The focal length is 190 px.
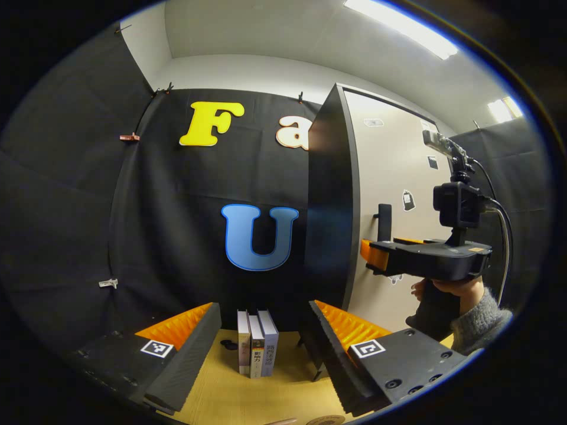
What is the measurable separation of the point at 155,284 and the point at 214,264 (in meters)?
0.289

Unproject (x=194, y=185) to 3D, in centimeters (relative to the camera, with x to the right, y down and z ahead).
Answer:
(-35.3, -12.5, 68.9)

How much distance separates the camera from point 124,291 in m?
0.523

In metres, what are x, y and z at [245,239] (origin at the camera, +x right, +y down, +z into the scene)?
(-0.143, 0.120, 0.708)

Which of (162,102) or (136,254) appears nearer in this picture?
(136,254)

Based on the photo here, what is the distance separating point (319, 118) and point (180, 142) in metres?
0.586

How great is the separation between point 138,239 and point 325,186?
0.728 meters

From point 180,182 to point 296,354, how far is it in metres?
0.909

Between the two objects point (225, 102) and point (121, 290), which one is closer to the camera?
point (121, 290)

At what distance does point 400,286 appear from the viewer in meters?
0.340

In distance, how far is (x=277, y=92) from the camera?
3.069 ft

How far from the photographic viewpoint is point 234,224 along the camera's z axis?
705 mm

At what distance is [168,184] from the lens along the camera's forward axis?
25.84 inches

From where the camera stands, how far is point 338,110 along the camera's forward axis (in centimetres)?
39.5

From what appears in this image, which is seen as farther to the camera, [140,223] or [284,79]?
[284,79]

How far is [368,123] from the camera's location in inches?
14.60

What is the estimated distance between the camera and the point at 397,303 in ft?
1.110

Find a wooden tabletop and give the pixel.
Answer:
(242, 402)
